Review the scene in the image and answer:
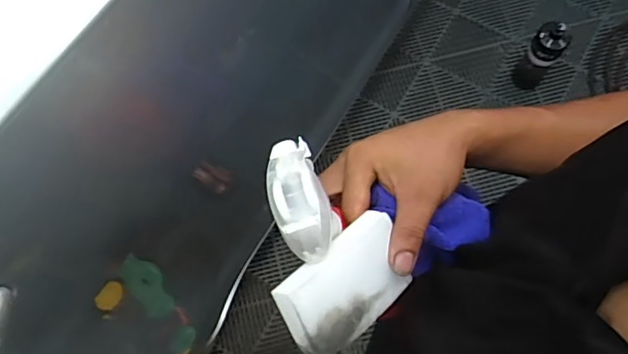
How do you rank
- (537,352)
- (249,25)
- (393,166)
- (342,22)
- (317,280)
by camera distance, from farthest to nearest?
(342,22) → (249,25) → (393,166) → (317,280) → (537,352)

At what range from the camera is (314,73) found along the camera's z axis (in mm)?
1270

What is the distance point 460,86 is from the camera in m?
1.610

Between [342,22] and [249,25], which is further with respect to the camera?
[342,22]

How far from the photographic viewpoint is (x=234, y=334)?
1412 mm

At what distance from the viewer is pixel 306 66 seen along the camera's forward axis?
124.8cm

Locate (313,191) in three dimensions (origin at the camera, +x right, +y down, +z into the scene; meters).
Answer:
(0.000, 0.010, 0.379)

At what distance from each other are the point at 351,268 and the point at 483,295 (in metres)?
0.099

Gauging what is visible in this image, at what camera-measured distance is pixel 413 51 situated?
162.3cm

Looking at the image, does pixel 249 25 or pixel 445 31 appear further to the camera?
pixel 445 31

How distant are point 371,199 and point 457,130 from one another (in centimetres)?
8.5

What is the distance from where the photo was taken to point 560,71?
5.212ft

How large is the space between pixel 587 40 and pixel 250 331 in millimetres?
1254

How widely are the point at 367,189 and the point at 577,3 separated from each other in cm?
154.5

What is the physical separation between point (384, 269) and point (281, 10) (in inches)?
34.01

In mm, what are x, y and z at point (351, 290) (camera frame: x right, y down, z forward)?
(26, 77, 377)

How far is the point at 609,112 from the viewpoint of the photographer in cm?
45.3

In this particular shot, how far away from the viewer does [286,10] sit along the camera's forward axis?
1153 millimetres

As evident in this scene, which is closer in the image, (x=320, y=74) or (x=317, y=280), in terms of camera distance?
(x=317, y=280)

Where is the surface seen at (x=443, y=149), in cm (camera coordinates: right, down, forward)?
(9.7, -2.0, 41.6)

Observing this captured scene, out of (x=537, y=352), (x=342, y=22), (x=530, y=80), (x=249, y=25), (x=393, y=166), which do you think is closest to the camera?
(x=537, y=352)

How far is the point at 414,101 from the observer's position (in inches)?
63.17

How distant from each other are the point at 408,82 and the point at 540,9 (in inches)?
18.24
